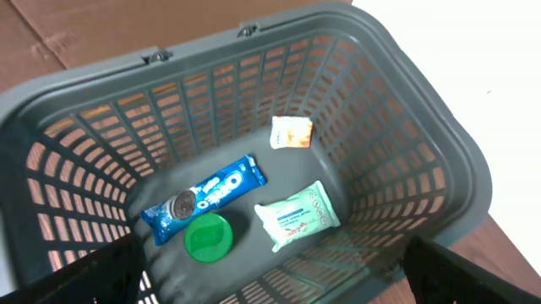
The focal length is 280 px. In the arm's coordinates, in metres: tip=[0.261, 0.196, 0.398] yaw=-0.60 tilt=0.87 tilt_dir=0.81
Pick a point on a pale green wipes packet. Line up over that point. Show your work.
Pale green wipes packet: pixel (297, 216)
Where the gripper would land: (226, 262)
Gap right in the image ≈ 0.113 m
Gap up in the image ≈ 0.072 m
Image right, in the arm's axes = (cos(yaw), sin(yaw)) = (cos(-0.60), sin(-0.60)) = (0.825, -0.565)
Image up, in the arm's axes = (-sin(yaw), cos(yaw)) = (0.565, 0.825)
Move = gap right × image right + gap up × image up = 0.113 × (0.825, -0.565) + 0.072 × (0.565, 0.825) = (0.134, -0.004) m
Target = tip + move = (0.261, 0.196) + (0.134, -0.004) = (0.395, 0.192) m
Distance to move = √(0.134² + (-0.004)²) = 0.134 m
Lined up before the move (within 0.02 m)? 0.134 ≥ 0.02, so no
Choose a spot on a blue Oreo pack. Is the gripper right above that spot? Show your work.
Blue Oreo pack: pixel (170, 216)
Where the gripper would land: (226, 262)
Gap right in the image ≈ -0.092 m
Gap up in the image ≈ 0.064 m
Image right, in the arm's axes = (cos(yaw), sin(yaw)) = (cos(-0.60), sin(-0.60)) = (0.825, -0.565)
Image up, in the arm's axes = (-sin(yaw), cos(yaw)) = (0.565, 0.825)
Move = gap right × image right + gap up × image up = -0.092 × (0.825, -0.565) + 0.064 × (0.565, 0.825) = (-0.040, 0.105) m
Target = tip + move = (0.261, 0.196) + (-0.040, 0.105) = (0.221, 0.301) m
Distance to move = √((-0.040)² + 0.105²) = 0.112 m
Lined up (within 0.02 m)? 0.112 ≥ 0.02, so no
